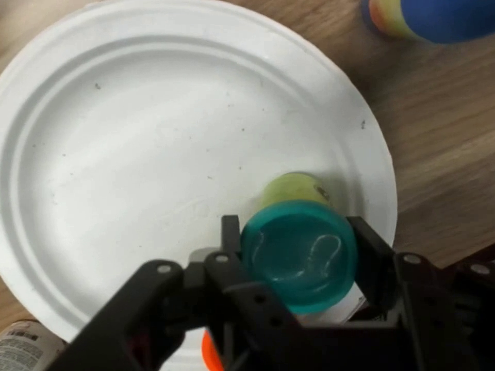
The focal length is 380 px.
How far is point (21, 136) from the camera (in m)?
0.188
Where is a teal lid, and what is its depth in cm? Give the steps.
Position in the image: (299, 254)
Opposite edges: (257, 212), (348, 290)
Apparent size = sqrt((348 - 257)^2 + (290 - 212)^2) = 120 px
Real size: about 4.9 cm
Distance = focal length * real size / apparent size = 380 * 4.9 / 120 = 15.5 cm
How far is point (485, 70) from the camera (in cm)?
17.5
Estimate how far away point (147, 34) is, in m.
0.161
